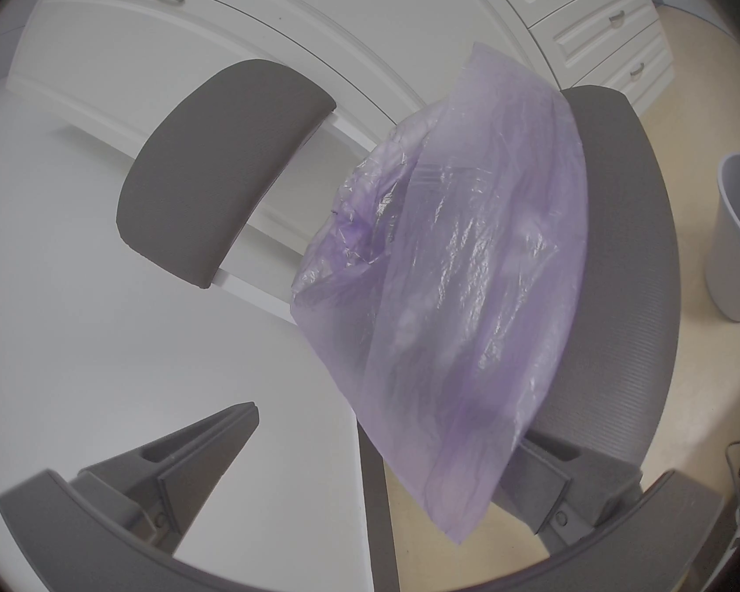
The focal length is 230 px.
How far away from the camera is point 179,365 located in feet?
1.29

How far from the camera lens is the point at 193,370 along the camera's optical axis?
0.42 meters

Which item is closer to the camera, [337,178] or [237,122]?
[237,122]

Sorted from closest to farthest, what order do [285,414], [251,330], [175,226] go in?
[175,226]
[285,414]
[251,330]

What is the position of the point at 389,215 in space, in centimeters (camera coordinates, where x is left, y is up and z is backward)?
(-2.5, 10.2, -27.8)

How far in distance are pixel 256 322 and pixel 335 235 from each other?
490mm

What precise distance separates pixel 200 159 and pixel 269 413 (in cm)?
54.3

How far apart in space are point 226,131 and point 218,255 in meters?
0.18

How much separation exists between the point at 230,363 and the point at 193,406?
14.8 centimetres

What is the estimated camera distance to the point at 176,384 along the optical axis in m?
0.36

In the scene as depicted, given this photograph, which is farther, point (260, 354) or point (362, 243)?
point (260, 354)

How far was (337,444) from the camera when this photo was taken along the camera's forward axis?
22.02 inches

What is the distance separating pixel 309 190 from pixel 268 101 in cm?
22.7

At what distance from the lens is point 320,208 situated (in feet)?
1.70

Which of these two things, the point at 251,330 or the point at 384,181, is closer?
the point at 384,181

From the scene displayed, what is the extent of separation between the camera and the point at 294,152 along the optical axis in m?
0.31

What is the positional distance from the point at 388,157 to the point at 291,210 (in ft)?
1.05

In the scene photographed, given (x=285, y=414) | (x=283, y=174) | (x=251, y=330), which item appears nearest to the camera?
(x=283, y=174)

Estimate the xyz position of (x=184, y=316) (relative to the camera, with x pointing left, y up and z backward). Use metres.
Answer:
(0.467, -0.053, -0.470)

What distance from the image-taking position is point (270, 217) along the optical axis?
51.2 centimetres

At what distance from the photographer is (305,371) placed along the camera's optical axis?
0.65 m

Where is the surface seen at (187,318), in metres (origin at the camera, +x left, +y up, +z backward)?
(0.460, -0.058, -0.475)

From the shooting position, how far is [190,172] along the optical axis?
228 mm
